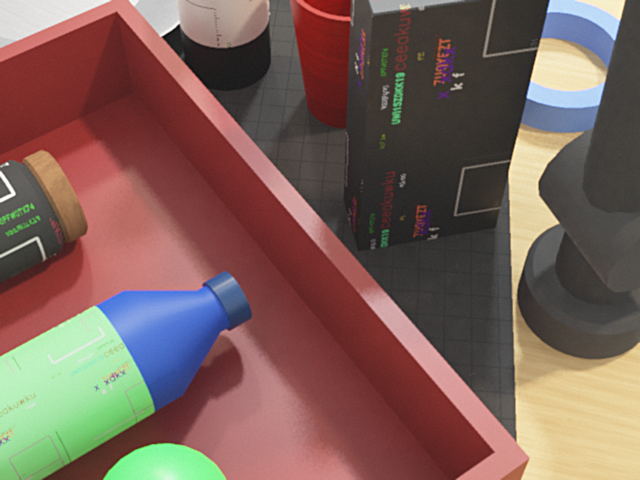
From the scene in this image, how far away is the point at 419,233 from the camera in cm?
61.6

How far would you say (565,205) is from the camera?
51.7 centimetres

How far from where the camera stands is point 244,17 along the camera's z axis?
650 millimetres

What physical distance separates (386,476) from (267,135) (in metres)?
0.249

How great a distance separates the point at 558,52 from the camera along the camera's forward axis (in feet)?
2.369

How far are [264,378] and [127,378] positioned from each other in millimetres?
89

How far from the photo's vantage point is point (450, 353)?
578 millimetres

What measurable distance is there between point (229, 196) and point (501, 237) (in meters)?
0.168

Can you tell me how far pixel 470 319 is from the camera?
59.1 centimetres

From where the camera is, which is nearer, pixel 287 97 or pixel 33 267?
pixel 33 267

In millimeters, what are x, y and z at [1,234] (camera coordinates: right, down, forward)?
(-175, -3, 560)

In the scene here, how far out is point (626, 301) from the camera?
558 mm

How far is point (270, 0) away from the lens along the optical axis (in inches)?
29.59

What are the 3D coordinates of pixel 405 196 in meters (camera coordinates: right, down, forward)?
(0.049, -0.025, 0.583)

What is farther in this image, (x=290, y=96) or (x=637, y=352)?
(x=290, y=96)

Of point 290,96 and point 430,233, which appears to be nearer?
point 430,233

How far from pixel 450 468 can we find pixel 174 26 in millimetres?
359
